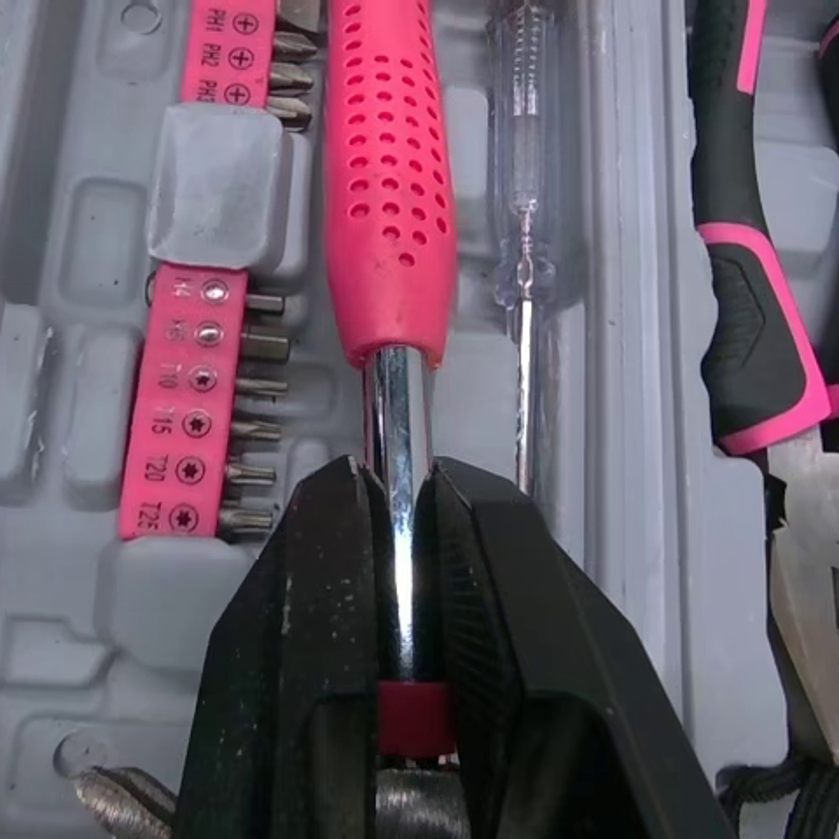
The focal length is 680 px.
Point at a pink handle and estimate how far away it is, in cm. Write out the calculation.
Location: (390, 205)
Opposite edges: (328, 185), (450, 181)
Size in the image = √((450 − 328)² + (185 − 181)²) = 122 px
Real size ≈ 2.0 cm
Depth = focal length × real size / size in the image = 680 × 2.0 / 122 = 11.1 cm
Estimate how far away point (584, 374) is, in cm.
11.9
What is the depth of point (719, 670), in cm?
11.4
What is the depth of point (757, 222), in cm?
12.8
